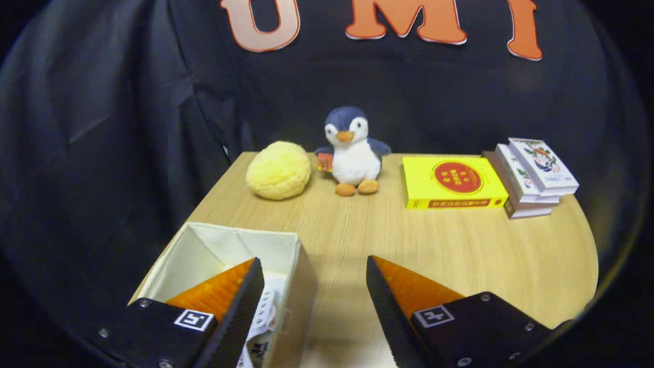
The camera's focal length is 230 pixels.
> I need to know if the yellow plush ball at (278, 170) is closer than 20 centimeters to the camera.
No
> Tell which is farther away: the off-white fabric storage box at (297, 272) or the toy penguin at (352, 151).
toy penguin
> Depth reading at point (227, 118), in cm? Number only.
86.5
